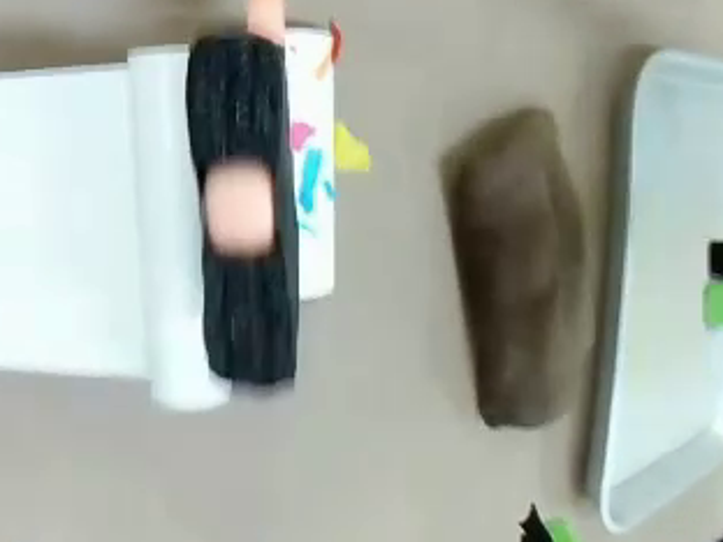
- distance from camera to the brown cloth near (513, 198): 43.8 centimeters
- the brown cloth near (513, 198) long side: 18.1 centimeters
